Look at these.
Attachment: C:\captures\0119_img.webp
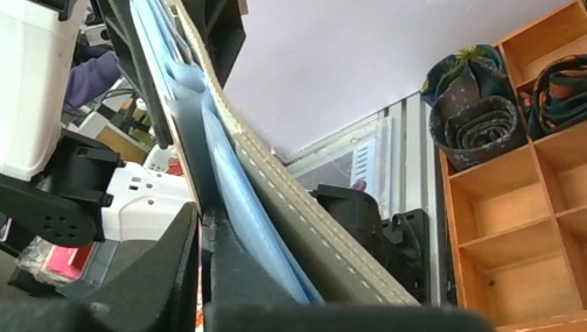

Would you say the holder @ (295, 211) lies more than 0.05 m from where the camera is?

yes

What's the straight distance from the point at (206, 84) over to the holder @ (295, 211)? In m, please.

0.034

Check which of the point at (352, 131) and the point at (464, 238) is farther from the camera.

point at (352, 131)

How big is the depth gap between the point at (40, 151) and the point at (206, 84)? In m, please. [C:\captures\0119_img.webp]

0.267

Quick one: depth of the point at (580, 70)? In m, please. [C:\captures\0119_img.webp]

0.467

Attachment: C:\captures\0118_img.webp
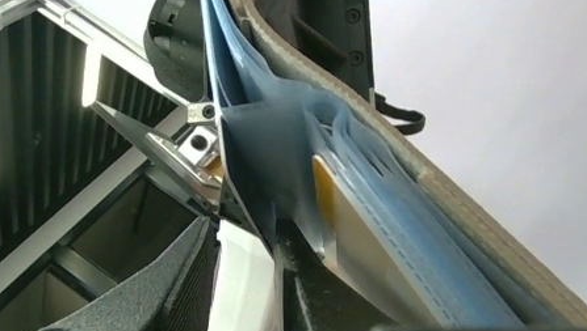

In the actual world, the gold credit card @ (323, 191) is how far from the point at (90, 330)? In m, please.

0.068

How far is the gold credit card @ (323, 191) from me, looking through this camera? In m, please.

0.132

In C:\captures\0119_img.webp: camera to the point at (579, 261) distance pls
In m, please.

0.426

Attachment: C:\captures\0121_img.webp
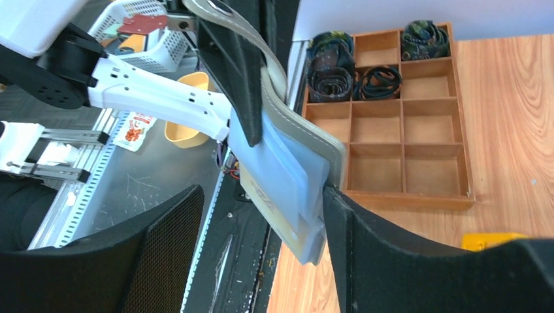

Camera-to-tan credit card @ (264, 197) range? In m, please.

0.164

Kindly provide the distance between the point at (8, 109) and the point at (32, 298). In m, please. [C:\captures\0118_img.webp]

1.694

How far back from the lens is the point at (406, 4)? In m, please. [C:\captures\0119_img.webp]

0.638

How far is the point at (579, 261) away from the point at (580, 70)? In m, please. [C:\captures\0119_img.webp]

0.165

